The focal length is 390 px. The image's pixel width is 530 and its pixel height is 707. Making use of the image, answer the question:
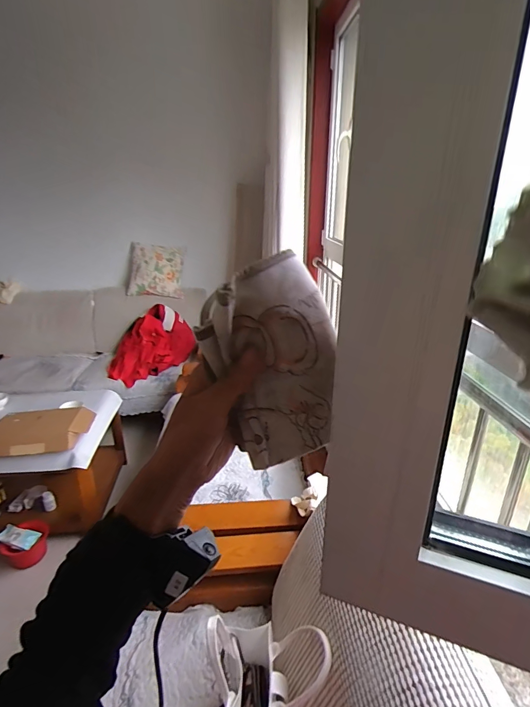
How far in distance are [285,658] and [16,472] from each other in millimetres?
1434

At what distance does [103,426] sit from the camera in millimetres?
2030

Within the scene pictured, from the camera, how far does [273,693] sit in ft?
2.614

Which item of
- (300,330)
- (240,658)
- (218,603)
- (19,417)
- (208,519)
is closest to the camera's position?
(300,330)

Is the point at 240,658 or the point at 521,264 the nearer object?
the point at 521,264

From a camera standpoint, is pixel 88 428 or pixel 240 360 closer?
pixel 240 360

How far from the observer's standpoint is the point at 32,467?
1.724 metres

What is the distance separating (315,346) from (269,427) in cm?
7.6

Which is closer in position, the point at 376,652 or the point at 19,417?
the point at 376,652

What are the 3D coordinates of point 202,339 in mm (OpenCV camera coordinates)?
(-46, -10, 290)

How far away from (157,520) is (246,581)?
1.013 metres

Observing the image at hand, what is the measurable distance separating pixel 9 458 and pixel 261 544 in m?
1.167

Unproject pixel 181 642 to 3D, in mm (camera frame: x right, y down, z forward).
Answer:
(-224, 785, 1057)

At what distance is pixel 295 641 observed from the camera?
898 mm

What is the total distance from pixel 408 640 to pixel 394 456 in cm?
60.0

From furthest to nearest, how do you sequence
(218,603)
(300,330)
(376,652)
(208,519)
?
1. (208,519)
2. (218,603)
3. (376,652)
4. (300,330)

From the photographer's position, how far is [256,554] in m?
1.182

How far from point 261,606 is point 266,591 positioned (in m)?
0.046

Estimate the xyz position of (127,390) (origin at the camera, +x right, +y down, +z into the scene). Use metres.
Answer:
(-0.935, 0.256, 2.690)

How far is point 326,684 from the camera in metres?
0.737

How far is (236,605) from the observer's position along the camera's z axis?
1156mm

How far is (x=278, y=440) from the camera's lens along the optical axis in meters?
0.318

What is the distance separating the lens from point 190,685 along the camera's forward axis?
0.974 meters
